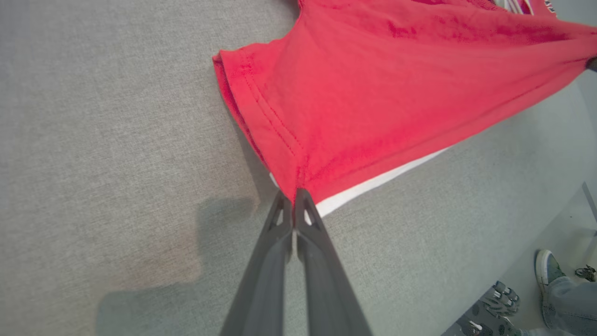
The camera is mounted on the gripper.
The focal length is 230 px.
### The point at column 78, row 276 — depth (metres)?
0.129

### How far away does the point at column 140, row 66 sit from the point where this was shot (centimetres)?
16.7

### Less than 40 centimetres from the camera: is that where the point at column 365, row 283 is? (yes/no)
Yes.

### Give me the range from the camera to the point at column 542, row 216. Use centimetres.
31.0

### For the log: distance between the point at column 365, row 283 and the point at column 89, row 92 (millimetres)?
250

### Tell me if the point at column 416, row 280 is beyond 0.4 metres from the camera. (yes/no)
No.

